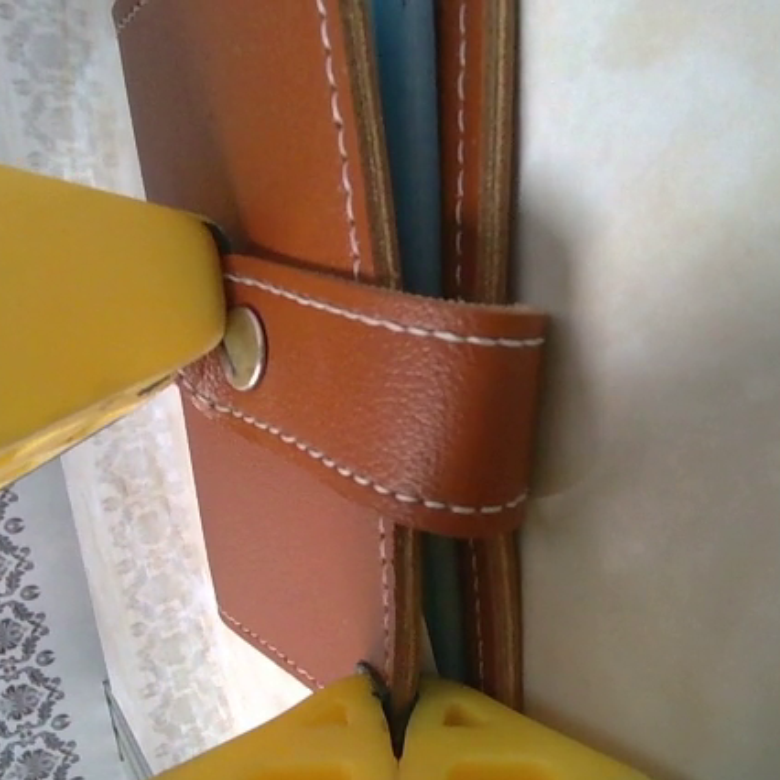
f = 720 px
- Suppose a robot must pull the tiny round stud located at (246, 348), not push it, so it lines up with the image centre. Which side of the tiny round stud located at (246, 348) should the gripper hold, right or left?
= right
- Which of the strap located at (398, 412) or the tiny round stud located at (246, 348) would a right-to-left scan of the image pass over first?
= the strap
